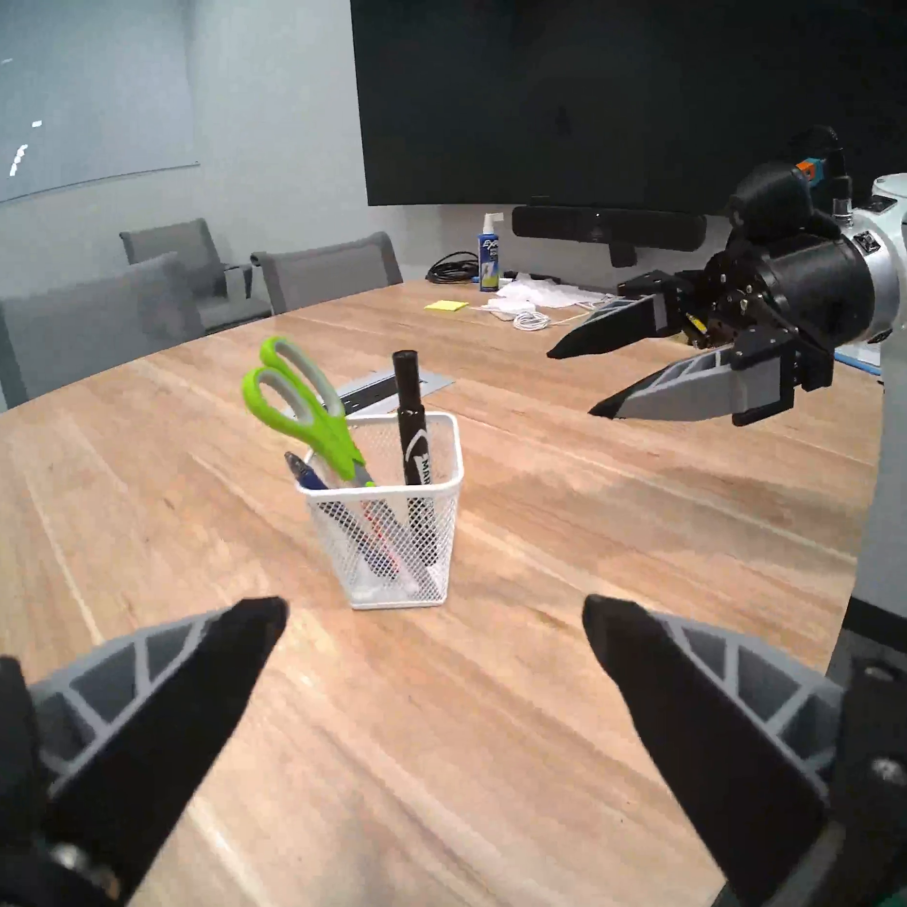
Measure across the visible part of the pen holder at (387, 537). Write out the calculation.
Actual size ~ 13.6 cm
Edges: (376, 415), (386, 608)
Size in pixels = sqrt((386 - 376)**2 + (608 - 415)**2) = 193 px
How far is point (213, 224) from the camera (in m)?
2.350
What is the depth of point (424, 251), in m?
1.562
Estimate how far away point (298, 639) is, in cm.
30.8
